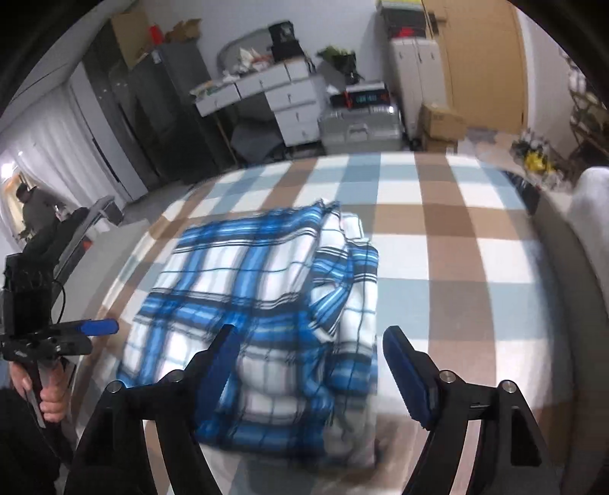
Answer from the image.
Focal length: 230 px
Q: Distance from camera: which is greater, pixel (184, 384) or pixel (488, 377)?
A: pixel (488, 377)
Q: Quick one: depth of pixel (416, 376)? Report lengths in cm. No need to be exact. Spell it out.
A: eight centimetres
Q: For this image, determine the depth of pixel (448, 380). Report lengths in cm. No need to be exact. Spell it out.
A: seven centimetres
Q: How far is pixel (245, 154) from me, looking through this camera? Report lengths in cm. No need to be exact. Spell it out.
A: one hundred sixty-four centimetres
Q: What is the Euclidean distance between pixel (416, 376) and pixel (243, 404)? Report lengths in cm. No need to be exact. Spell it out.
A: fourteen centimetres
Q: What distance separates pixel (243, 404) from the camera? Report lengths in cm. No need to be exact. Spell it out.
A: fifteen centimetres
Q: I'm wondering how far pixel (205, 133) is from pixel (488, 377). Report lengths in cm. No need to be exact. Spell it out.
A: two hundred four centimetres
Q: Please tell me the depth of pixel (205, 133) as seen from the camera. Report lengths in cm. No need to be exact. Spell it out.
A: one hundred fifty-three centimetres
